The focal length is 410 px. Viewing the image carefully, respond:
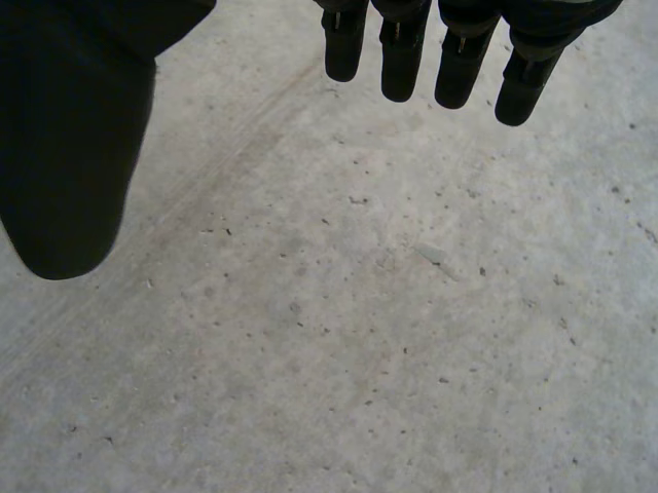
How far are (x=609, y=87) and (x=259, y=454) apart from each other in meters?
0.767

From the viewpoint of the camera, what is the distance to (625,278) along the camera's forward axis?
0.562 meters

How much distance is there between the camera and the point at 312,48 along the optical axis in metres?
0.616

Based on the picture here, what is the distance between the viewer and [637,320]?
0.545 meters

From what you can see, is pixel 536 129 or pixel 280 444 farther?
pixel 536 129

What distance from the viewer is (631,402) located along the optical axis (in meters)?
0.509

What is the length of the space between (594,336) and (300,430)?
0.401m

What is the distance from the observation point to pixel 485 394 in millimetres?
490

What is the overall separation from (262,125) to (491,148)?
1.108ft

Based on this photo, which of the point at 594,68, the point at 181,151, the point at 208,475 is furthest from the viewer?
the point at 594,68

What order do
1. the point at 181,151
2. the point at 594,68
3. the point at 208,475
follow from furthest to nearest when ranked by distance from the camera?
the point at 594,68 → the point at 181,151 → the point at 208,475

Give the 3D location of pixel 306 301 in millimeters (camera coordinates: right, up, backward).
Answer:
(-23, -72, -500)

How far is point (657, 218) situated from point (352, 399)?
53.0 cm

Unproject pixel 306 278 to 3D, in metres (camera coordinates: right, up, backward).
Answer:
(-0.023, -0.045, -0.508)

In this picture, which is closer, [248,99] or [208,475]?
[208,475]

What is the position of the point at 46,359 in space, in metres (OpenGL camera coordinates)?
(-0.311, -0.130, -0.447)

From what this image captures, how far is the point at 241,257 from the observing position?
50.7cm

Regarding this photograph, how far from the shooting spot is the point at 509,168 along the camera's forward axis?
593mm

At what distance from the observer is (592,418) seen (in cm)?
49.7

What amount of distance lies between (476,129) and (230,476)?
56.3 cm

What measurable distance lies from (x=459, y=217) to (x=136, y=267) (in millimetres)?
424

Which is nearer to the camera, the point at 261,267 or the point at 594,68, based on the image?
the point at 261,267

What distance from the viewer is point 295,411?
461mm
